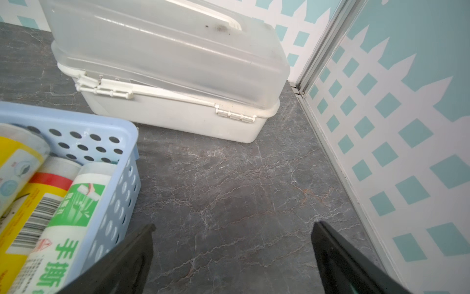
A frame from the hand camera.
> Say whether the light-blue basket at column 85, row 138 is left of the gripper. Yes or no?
Yes.
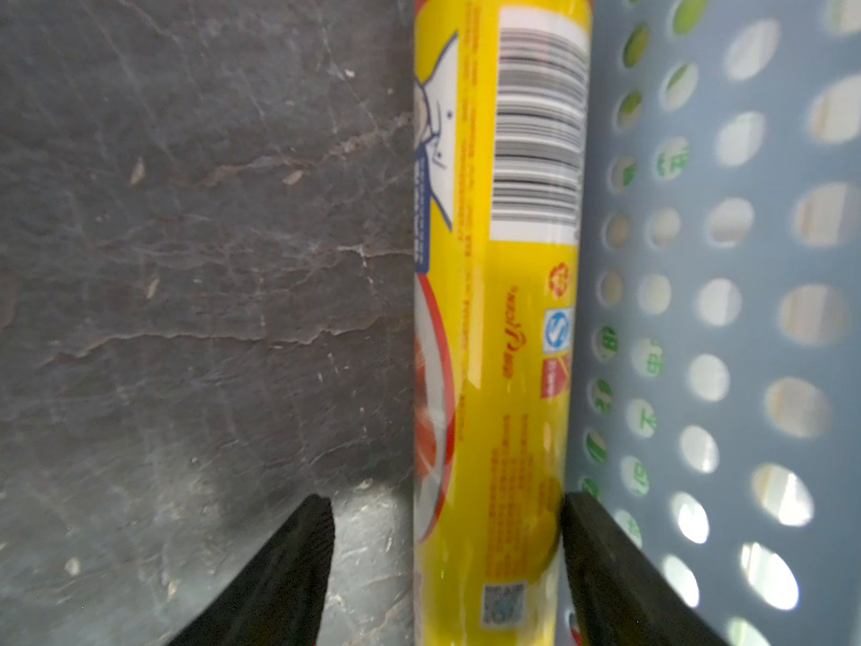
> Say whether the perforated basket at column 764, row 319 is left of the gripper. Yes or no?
No.
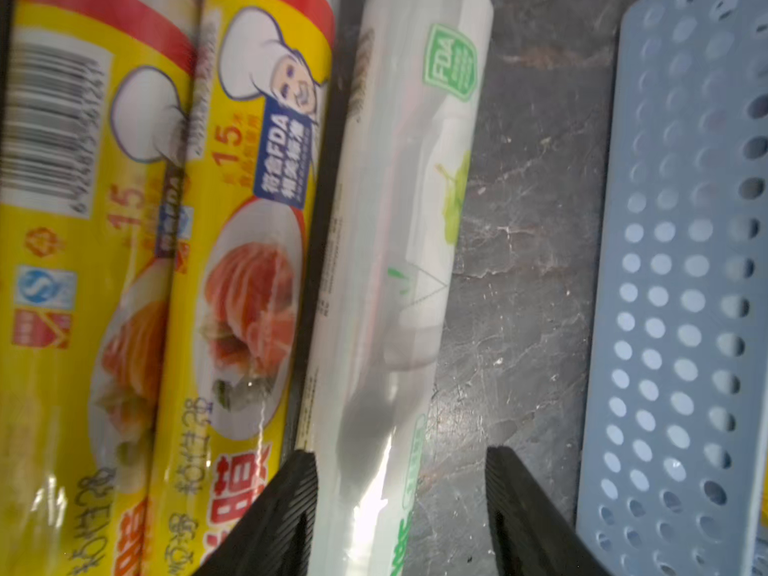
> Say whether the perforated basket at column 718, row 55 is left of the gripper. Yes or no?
No.
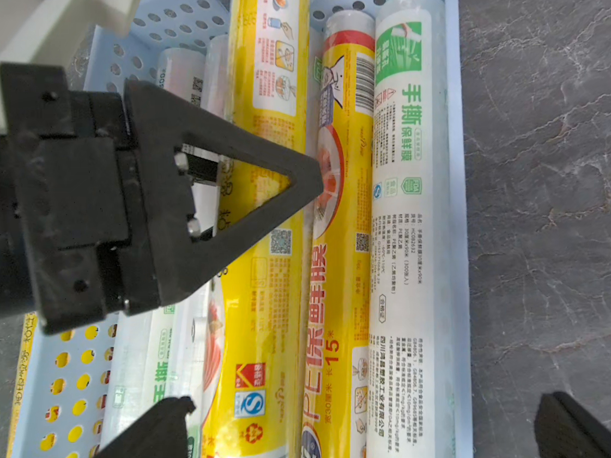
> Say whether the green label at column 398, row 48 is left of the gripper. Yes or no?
No.
